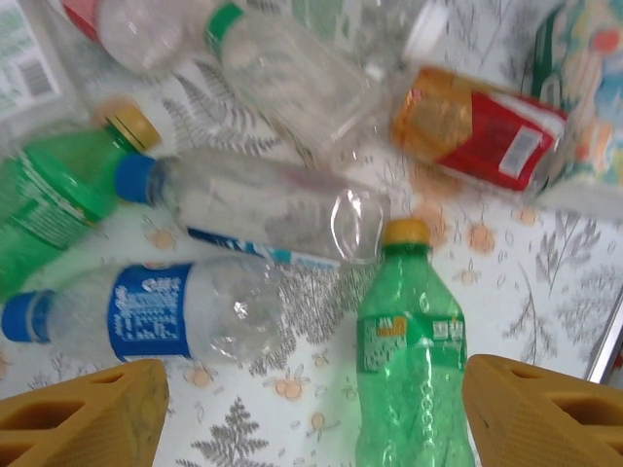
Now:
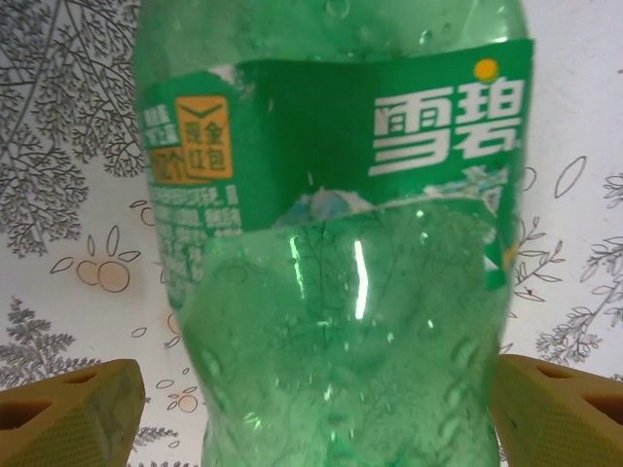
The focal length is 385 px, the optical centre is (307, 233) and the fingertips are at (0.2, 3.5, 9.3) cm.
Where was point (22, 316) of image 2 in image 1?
[237, 408]
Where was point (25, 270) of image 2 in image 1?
[251, 383]
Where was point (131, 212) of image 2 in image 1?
[311, 359]
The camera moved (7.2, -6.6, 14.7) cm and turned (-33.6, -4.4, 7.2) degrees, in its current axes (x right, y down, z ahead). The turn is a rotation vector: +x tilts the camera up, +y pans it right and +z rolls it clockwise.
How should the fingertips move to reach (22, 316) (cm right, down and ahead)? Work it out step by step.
In image 1: (237, 408)
Lens distortion: small
With the camera's turn undone = (237, 408) rotated by (33.6, 4.4, -7.2) degrees = (279, 176)
Shift in x = 279 - 22 = 257 px
Pixels from centre = 279 - 307 = -28 px
Depth = (focal length * move right - pixels from centre * move ahead) / shift = (385 * 7.2 - (-28) * 14.7) / 257 = (2772 - (-411.6)) / 257 = 3183.6 / 257 = 12.4 cm
Right of the camera = (x - centre x) * depth / focal length = (22 - 307) * 12.4 / 385 = -9.2 cm
Down from the camera = (y - centre y) * depth / focal length = (316 - 233) * 12.4 / 385 = 2.7 cm
From the fingertips = (right, down, depth) - fingertips = (-9.2, 2.7, 12.4) - (0.2, 3.5, 9.3) = (-9.4, -0.8, 3.1) cm
Between the fingers? no
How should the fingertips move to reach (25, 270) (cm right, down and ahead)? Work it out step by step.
In image 1: (251, 383)
Lens distortion: small
With the camera's turn undone = (251, 383) rotated by (33.6, 4.4, -7.2) degrees = (288, 153)
Shift in x = 288 - 25 = 263 px
Pixels from centre = 288 - 307 = -19 px
Depth = (focal length * move right - pixels from centre * move ahead) / shift = (385 * 7.2 - (-19) * 14.7) / 263 = (2772 - (-279.3)) / 263 = 3051.3 / 263 = 11.6 cm
Right of the camera = (x - centre x) * depth / focal length = (25 - 307) * 11.6 / 385 = -8.5 cm
Down from the camera = (y - centre y) * depth / focal length = (270 - 233) * 11.6 / 385 = 1.1 cm
From the fingertips = (right, down, depth) - fingertips = (-8.5, 1.1, 11.6) - (0.2, 3.5, 9.3) = (-8.7, -2.4, 2.3) cm
Between the fingers? no
